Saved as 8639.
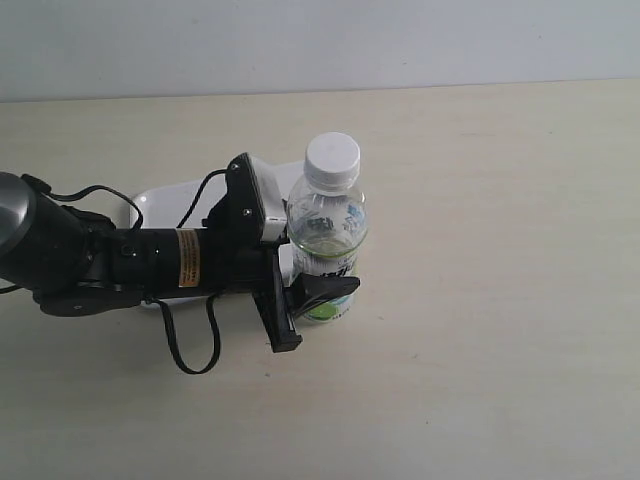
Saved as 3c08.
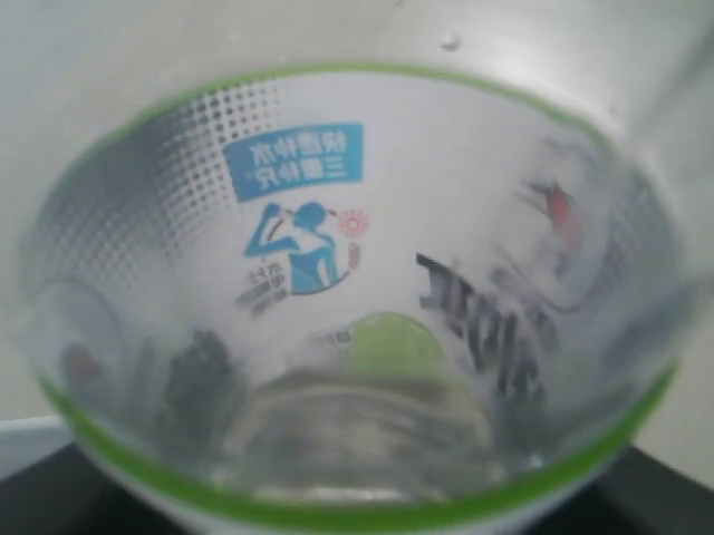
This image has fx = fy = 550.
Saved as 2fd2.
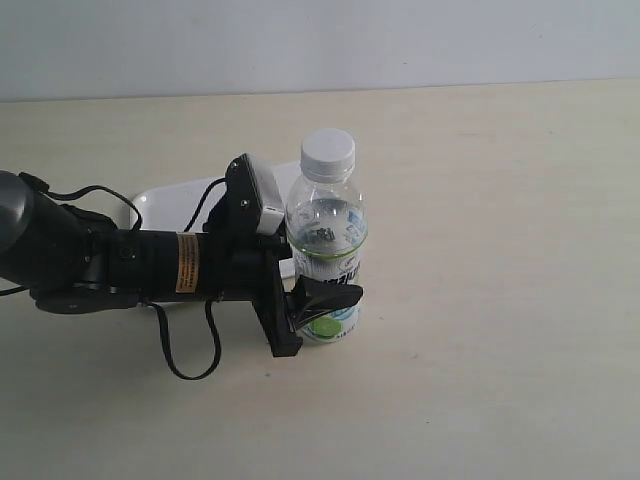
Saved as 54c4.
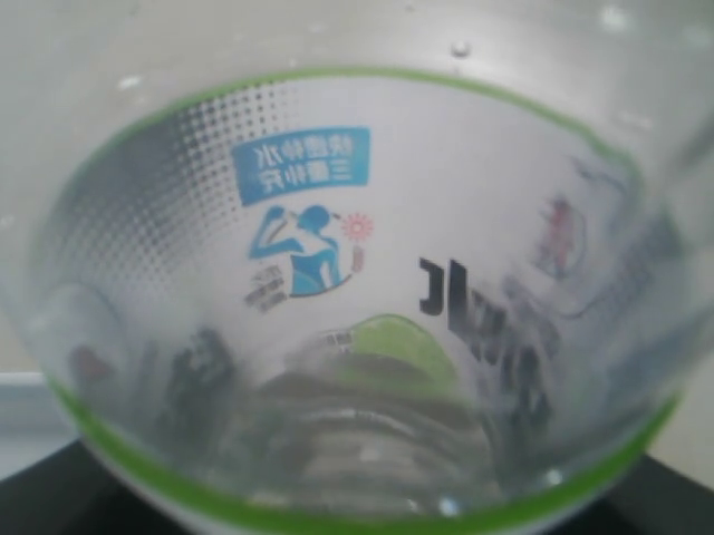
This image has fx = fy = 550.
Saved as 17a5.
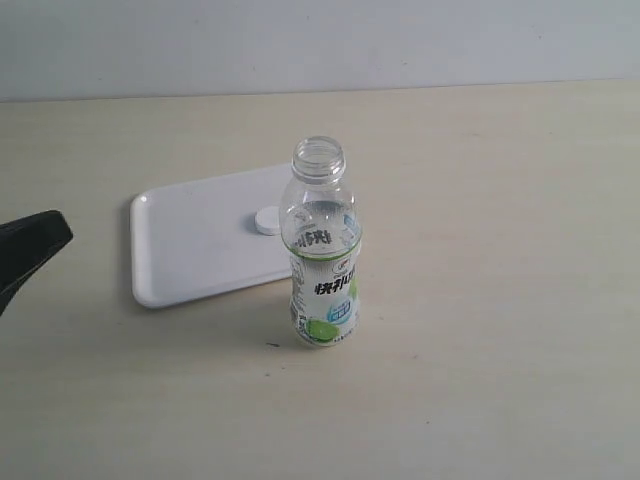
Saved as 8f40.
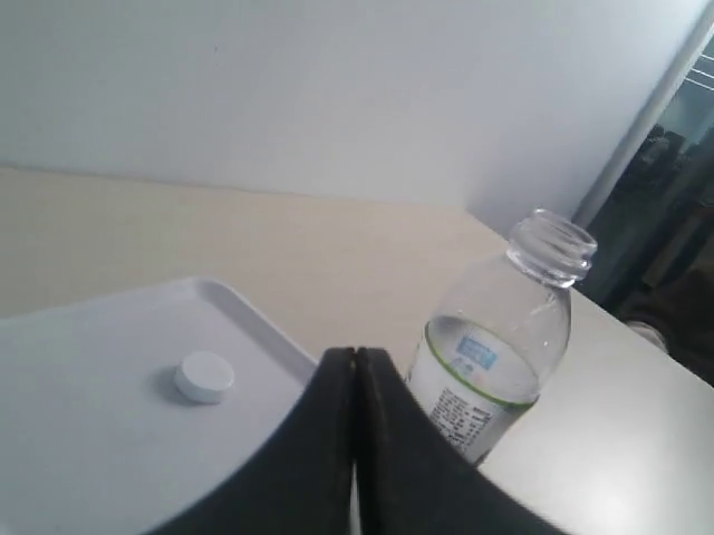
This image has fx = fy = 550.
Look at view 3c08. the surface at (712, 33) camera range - 34.8 cm
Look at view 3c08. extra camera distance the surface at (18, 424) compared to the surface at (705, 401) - 3.0 cm
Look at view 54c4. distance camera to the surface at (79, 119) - 33.4 cm
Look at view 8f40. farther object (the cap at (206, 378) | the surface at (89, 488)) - the cap at (206, 378)
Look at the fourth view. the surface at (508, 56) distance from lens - 41.0 cm
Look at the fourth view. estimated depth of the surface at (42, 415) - 18.0 cm
